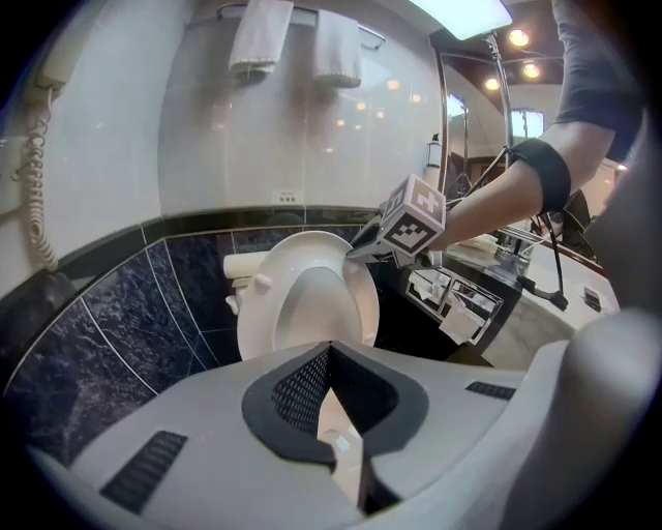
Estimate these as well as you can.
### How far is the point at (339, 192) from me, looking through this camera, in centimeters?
about 51.9 centimeters

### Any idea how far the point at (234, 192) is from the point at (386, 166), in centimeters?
about 55.4 centimeters

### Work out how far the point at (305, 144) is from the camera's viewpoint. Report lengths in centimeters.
about 41.5 centimeters

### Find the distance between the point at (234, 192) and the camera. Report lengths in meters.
about 0.398 meters

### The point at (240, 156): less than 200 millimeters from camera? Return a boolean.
false

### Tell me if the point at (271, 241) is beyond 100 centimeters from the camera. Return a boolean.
false

